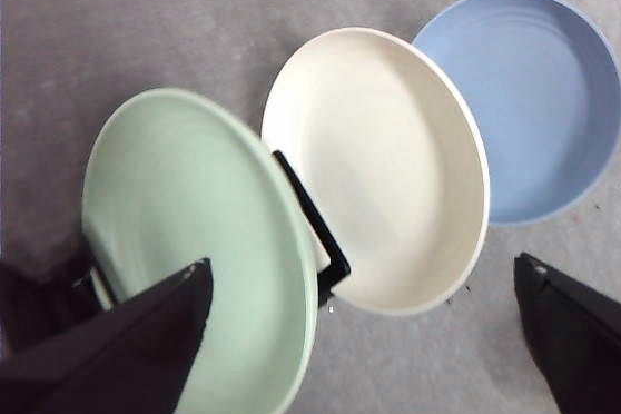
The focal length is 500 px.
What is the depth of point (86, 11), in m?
0.466
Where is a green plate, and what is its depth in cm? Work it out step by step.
Location: (239, 248)
Edge pixels: (132, 99), (286, 408)
Size in pixels = √((286 − 132)² + (408 − 99)²) = 345 px
Actual size ≈ 19.5 cm
Depth = focal length × actual size ÷ size in pixels = 500 × 19.5 ÷ 345 = 28.3 cm
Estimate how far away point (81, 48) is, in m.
0.449
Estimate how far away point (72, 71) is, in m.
0.438
